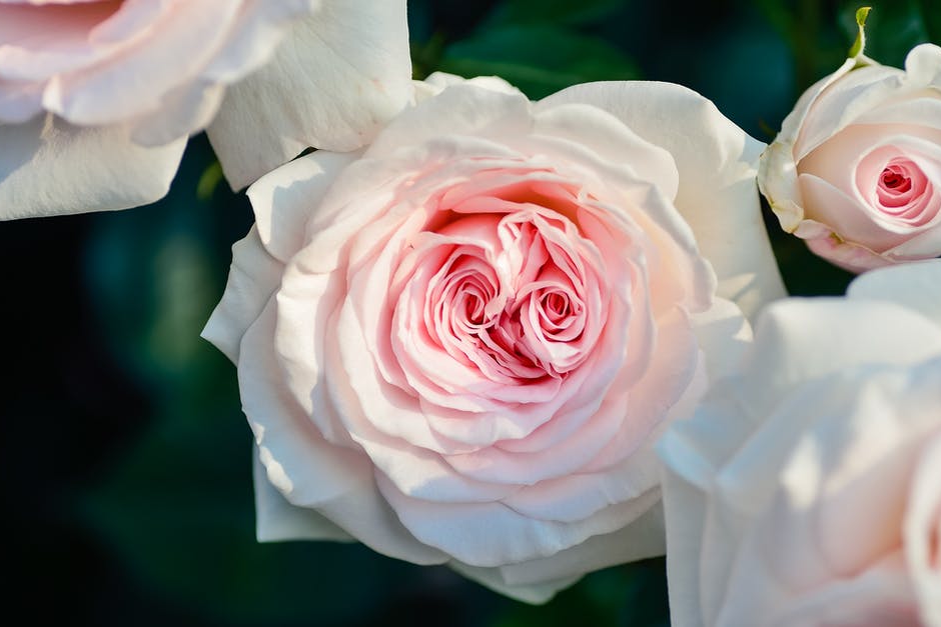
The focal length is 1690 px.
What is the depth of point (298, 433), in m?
0.26
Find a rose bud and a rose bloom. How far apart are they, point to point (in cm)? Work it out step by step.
Rose bud: pixel (914, 160), depth ≈ 25.6 cm
Rose bloom: pixel (493, 324), depth ≈ 26.5 cm
Difference across the image ≈ 6.8 cm
Depth difference = 26.5 − 25.6 = 0.9 cm
Straight-line distance = √(difference across the image² + depth difference²) = √(6.8² + 0.9²) = 6.9 cm
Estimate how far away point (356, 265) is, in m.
0.25
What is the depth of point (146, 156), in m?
0.25
